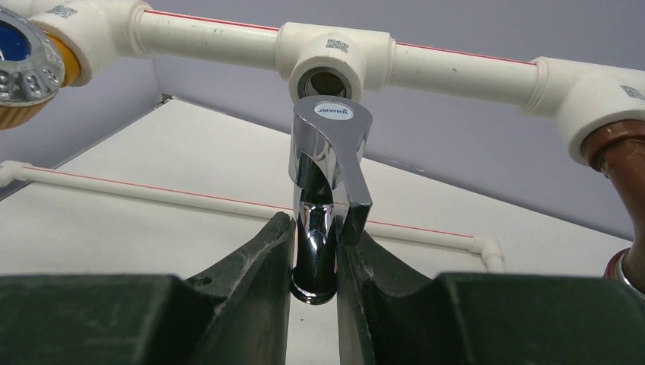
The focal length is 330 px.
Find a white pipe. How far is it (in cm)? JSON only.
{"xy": [218, 41], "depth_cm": 19.2}
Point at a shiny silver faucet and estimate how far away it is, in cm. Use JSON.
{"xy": [332, 121], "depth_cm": 11.6}
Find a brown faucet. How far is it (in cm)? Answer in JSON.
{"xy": [614, 144], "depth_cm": 15.7}
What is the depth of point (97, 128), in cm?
76.1
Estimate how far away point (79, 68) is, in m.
0.18
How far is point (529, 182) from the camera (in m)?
0.64
